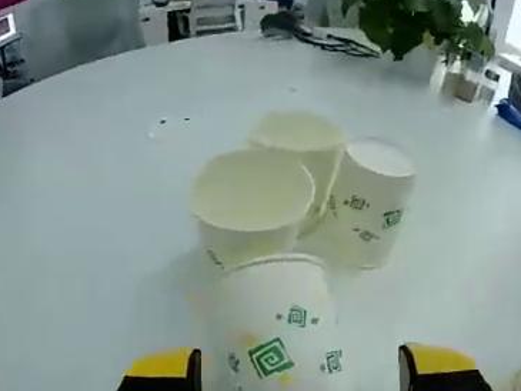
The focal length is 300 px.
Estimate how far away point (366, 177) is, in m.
0.188
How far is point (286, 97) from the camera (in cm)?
47.2
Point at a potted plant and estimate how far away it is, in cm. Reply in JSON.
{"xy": [414, 10], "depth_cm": 49.3}
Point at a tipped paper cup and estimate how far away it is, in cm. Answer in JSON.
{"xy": [281, 346], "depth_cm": 11.9}
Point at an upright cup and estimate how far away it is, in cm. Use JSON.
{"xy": [251, 204], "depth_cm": 15.2}
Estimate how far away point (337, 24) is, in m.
1.246
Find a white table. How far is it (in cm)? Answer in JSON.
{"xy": [50, 239], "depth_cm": 21.0}
